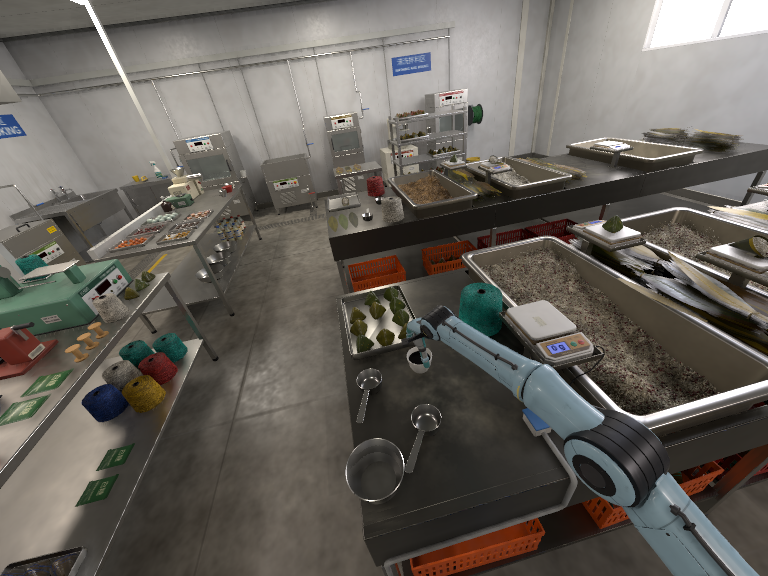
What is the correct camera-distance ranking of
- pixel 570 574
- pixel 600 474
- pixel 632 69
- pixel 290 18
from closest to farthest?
1. pixel 600 474
2. pixel 570 574
3. pixel 632 69
4. pixel 290 18

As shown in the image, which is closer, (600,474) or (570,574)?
(600,474)

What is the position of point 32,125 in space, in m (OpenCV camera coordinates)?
(-5.070, -2.344, 4.302)

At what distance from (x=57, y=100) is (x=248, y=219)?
3.107 metres

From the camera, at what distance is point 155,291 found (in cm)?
185.0

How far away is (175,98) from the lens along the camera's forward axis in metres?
4.818

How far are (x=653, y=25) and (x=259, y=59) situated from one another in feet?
18.137

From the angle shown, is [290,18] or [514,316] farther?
[290,18]

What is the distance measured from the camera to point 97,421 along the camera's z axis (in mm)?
1779

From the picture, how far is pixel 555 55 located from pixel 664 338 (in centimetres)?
643.0

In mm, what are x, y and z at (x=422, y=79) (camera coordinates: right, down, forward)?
(692, -3746, 5358)

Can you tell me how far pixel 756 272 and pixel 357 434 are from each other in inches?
55.61

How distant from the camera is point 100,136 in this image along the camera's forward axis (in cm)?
488.0

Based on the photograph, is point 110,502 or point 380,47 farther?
point 380,47

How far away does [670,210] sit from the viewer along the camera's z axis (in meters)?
1.635

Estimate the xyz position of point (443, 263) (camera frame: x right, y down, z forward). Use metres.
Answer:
(0.508, -0.209, 2.547)

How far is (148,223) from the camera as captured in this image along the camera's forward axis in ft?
10.127

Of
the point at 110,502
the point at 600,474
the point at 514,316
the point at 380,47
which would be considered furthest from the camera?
the point at 380,47

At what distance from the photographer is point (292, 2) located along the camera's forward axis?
4478 millimetres

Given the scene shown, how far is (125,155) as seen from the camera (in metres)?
5.078

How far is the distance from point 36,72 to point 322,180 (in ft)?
14.046

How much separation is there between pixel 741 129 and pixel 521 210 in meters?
3.036

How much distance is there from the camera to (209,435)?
187.4 centimetres
